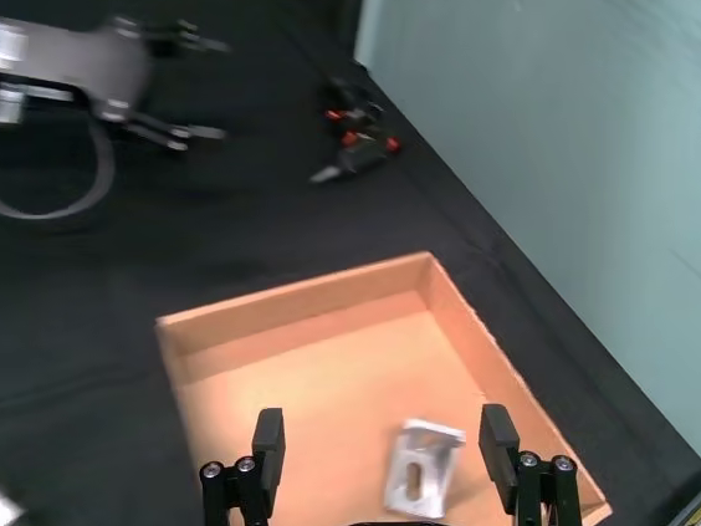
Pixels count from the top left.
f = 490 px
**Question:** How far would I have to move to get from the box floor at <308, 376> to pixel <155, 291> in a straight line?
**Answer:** 12.3 centimeters.

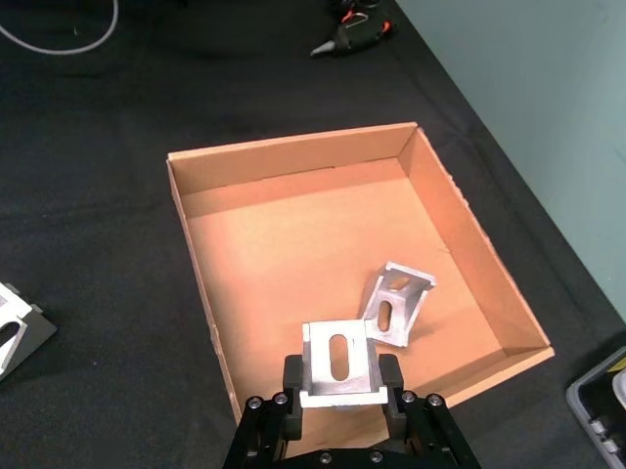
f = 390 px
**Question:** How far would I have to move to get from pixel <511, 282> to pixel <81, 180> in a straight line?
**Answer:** 30.7 centimeters.

